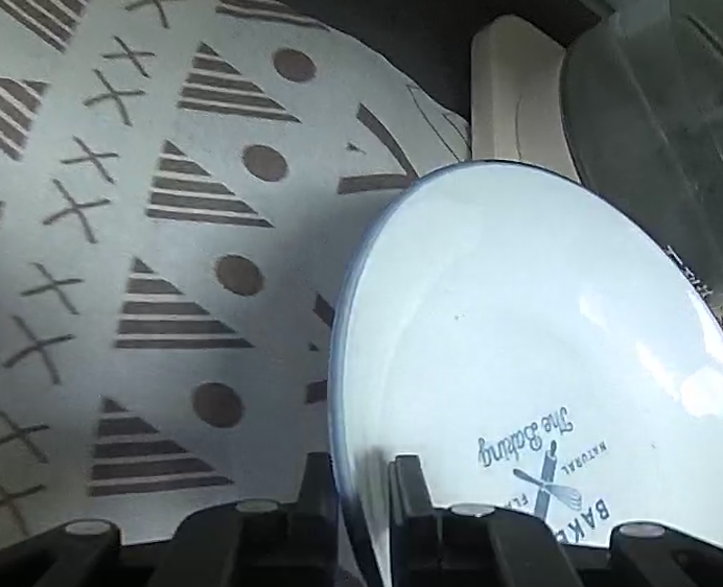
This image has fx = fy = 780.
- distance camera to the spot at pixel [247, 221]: 10.6 in
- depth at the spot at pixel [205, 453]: 9.2 in
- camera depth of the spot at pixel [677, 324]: 9.3 in
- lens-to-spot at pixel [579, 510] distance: 8.2 in
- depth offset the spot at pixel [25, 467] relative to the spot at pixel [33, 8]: -1.6 in
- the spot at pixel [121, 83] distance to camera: 10.0 in
